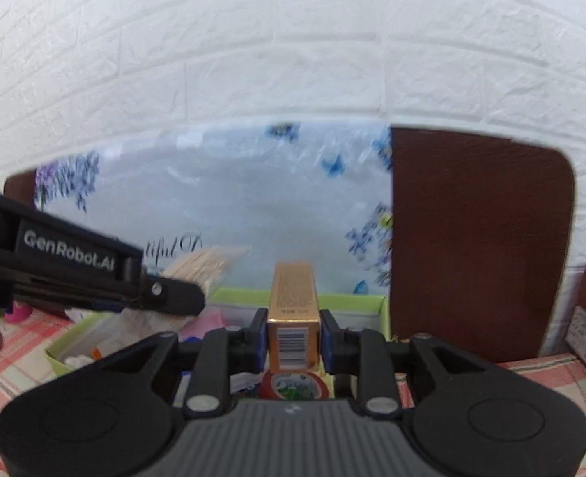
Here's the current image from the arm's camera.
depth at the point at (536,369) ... 9.2 inches
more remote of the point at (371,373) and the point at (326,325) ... the point at (326,325)
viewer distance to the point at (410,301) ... 11.0 inches
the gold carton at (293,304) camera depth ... 5.3 inches
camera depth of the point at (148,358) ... 3.0 inches
